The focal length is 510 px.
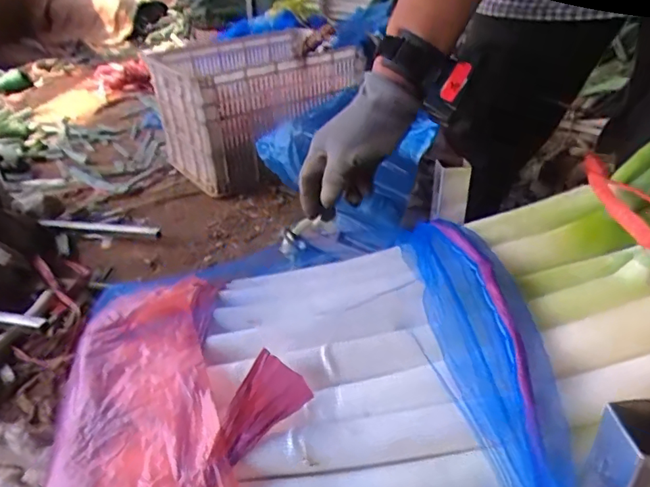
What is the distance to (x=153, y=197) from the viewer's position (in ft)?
4.124

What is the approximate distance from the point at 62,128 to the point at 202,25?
2.812 feet

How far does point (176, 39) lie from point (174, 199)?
156.2 centimetres

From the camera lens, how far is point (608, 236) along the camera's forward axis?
1.050 feet

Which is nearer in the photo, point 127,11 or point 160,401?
point 160,401

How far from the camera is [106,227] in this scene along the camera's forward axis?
1.125 meters

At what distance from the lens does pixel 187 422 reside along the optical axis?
0.279 meters

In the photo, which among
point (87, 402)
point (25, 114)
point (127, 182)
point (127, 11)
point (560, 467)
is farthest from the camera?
point (127, 11)

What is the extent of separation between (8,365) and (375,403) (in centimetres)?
72.4

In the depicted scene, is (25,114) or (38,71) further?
(38,71)

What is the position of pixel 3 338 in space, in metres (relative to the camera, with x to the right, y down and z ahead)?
(-0.512, 0.151, 0.807)

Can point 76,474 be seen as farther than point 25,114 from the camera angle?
No

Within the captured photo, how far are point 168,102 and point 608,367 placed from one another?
121.0 cm

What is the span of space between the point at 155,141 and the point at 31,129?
1.155 feet

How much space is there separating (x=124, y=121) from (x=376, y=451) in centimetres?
162.8

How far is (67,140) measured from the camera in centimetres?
152.3

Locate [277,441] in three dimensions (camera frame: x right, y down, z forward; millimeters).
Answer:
(-25, 105, 268)

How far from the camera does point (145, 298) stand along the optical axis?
0.368 m

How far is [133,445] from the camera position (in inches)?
10.88

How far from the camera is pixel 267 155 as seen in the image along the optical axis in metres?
0.994

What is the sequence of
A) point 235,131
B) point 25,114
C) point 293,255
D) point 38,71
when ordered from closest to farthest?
point 293,255 < point 235,131 < point 25,114 < point 38,71

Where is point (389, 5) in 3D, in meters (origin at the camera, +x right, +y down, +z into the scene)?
(0.234, -0.857, 1.826)

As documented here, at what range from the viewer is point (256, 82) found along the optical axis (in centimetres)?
114.1
